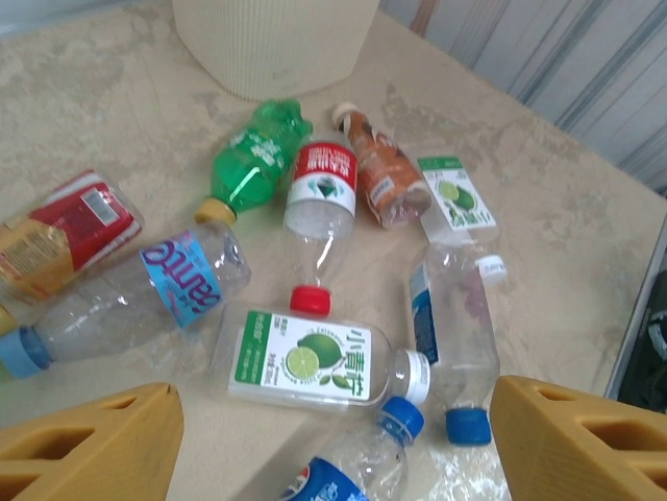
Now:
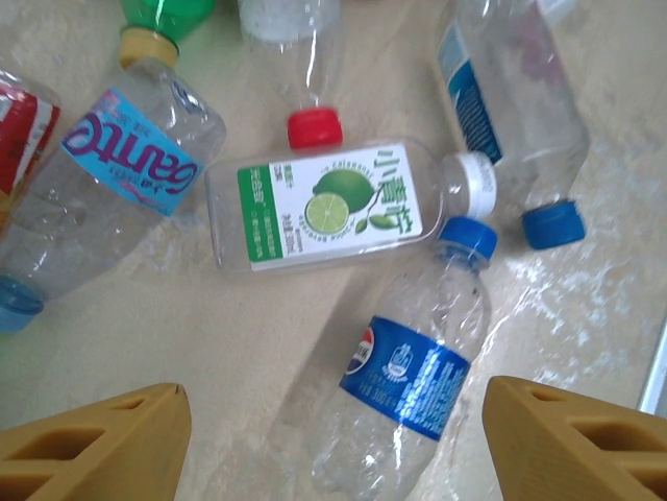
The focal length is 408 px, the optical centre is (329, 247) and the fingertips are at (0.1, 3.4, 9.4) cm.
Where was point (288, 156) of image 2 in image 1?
[286, 312]
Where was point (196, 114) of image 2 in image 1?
[236, 264]
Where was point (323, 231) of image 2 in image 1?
[296, 375]
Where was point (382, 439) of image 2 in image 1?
out of view
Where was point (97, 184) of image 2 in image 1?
[151, 287]
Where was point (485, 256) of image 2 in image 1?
[411, 433]
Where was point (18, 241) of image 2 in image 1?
[69, 308]
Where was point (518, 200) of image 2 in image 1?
[447, 401]
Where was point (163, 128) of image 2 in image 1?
[212, 266]
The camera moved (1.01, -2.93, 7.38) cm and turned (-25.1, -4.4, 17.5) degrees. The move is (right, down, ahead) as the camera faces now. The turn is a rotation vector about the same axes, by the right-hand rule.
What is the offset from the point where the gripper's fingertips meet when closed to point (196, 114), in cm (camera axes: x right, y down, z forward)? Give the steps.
Same point in image 1: (236, 264)
Lens distortion: small
With the camera's turn undone = (236, 264) rotated by (25.1, 4.4, -17.5) degrees = (245, 105)
Parallax in x = 245 - 196 = 49 px
Pixels from centre = 245 - 329 = -84 px
Depth = (focal length * move right - pixels from centre * move ahead) / parallax = (408 * 1.01 - (-84) * 7.38) / 49 = (412.08 - (-619.92)) / 49 = 1032 / 49 = 21.1 cm
Right of the camera = (x - centre x) * depth / focal length = (196 - 329) * 21.1 / 408 = -6.9 cm
Down from the camera = (y - centre y) * depth / focal length = (114 - 247) * 21.1 / 408 = -6.9 cm
From the fingertips = (right, down, depth) - fingertips = (-6.9, -6.9, 21.1) - (0.1, 3.4, 9.4) = (-7.0, -10.3, 11.7) cm
Would the fingertips close on that exact spot? no
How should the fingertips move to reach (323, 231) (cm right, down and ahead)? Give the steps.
Same point in image 1: (296, 375)
Lens distortion: small
With the camera's turn undone = (296, 375) rotated by (25.1, 4.4, -17.5) degrees = (340, 194)
Parallax in y = 194 - 231 = -37 px
Pixels from centre = 194 - 247 = -53 px
Depth = (focal length * move down - pixels from centre * move ahead) / parallax = (408 * (-2.93) - (-53) * 7.38) / (-37) = (-1195.44 - (-391.14)) / (-37) = -804.3 / (-37) = 21.7 cm
Right of the camera = (x - centre x) * depth / focal length = (323 - 329) * 21.7 / 408 = -0.3 cm
Down from the camera = (y - centre y) * depth / focal length = (231 - 247) * 21.7 / 408 = -0.9 cm
From the fingertips = (right, down, depth) - fingertips = (-0.3, -0.9, 21.7) - (0.1, 3.4, 9.4) = (-0.4, -4.3, 12.3) cm
Would the fingertips close on that exact spot? no
